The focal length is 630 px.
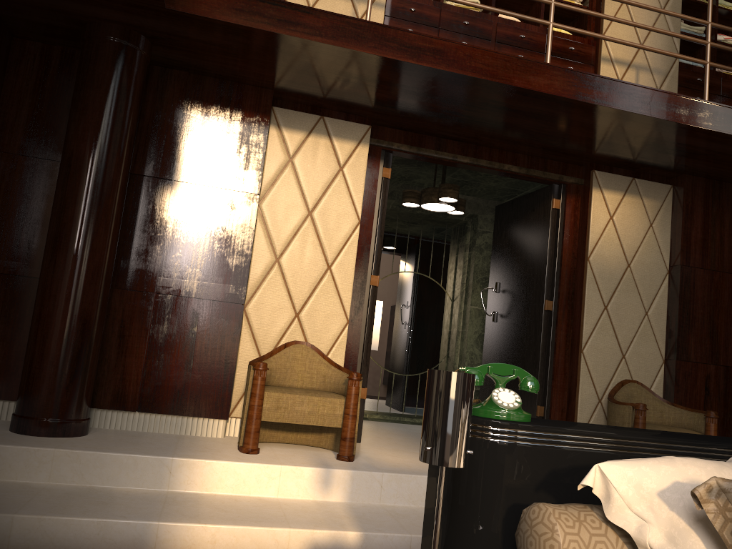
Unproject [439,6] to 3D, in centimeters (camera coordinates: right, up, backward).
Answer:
(47, 171, -405)

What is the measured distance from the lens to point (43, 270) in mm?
2891

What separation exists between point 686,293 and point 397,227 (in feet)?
8.27

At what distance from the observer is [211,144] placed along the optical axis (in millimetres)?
3448

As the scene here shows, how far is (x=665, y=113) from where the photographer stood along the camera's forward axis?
11.1 feet

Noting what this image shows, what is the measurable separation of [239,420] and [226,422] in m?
0.10

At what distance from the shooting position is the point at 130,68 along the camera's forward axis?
3.05 m

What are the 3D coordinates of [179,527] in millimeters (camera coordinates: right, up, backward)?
(-640, -871, -2179)

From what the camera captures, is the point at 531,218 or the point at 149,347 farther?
the point at 531,218

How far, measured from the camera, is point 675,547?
44.9 inches

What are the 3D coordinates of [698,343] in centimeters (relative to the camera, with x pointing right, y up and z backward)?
(212, -44, -405)

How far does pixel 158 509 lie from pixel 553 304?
2.75 metres

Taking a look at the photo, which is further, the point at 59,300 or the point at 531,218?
the point at 531,218

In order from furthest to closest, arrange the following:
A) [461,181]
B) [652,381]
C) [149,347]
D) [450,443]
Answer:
[461,181]
[652,381]
[149,347]
[450,443]

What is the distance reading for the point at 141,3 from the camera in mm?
2802

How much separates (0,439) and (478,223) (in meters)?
4.08

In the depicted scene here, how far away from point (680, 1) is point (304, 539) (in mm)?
4299

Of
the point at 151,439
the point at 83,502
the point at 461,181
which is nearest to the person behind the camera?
the point at 83,502

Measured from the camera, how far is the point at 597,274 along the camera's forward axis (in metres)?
4.03

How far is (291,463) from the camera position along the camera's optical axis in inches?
110

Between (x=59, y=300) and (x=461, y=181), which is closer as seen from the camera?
(x=59, y=300)

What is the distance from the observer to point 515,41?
4.14 m

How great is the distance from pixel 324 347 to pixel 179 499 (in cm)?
127
